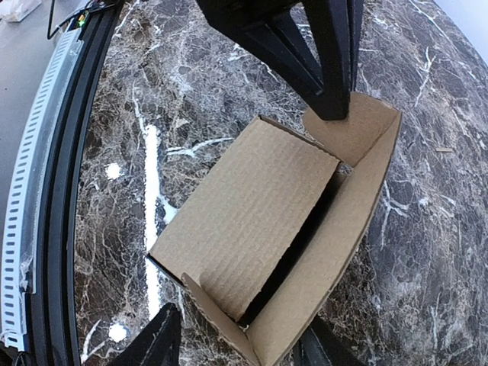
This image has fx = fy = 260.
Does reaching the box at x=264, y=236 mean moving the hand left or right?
Right, I think.

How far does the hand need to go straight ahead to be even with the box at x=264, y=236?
Something like 0.040 m.

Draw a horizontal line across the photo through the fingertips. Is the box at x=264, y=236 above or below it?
In the photo, the box at x=264, y=236 is above the fingertips.

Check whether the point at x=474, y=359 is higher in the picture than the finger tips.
No.

